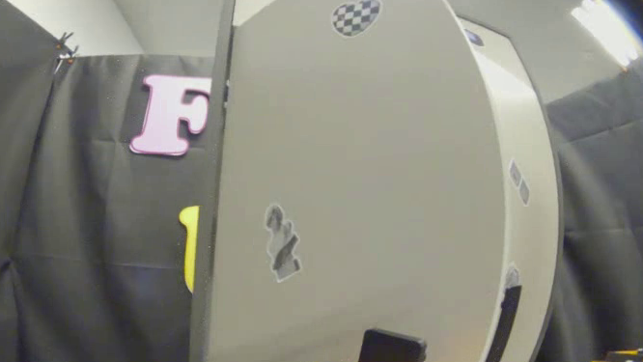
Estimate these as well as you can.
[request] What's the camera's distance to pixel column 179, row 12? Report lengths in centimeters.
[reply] 183.4cm
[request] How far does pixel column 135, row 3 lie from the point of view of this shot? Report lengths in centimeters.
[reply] 160.1cm
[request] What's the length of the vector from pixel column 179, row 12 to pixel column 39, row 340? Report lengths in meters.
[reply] 2.427m
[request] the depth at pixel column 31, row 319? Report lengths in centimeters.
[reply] 47.1cm
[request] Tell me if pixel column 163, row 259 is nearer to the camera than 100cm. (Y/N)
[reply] Y
